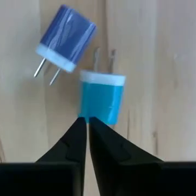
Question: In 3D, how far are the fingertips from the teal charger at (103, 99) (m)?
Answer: About 0.022 meters straight-line.

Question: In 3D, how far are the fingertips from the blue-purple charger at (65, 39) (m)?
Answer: About 0.057 meters straight-line.

